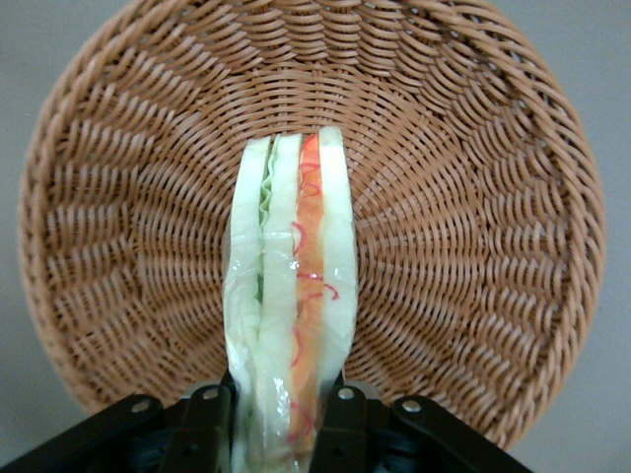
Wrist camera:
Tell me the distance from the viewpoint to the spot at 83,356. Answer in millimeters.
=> Approximately 213mm.
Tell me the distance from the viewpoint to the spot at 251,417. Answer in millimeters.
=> Approximately 124mm.
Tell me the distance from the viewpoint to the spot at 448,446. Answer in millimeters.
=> Approximately 92mm.
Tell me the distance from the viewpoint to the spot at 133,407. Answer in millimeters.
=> Approximately 108mm.
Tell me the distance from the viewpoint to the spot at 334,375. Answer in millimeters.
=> Approximately 131mm.
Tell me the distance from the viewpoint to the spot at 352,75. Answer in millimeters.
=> Approximately 215mm.
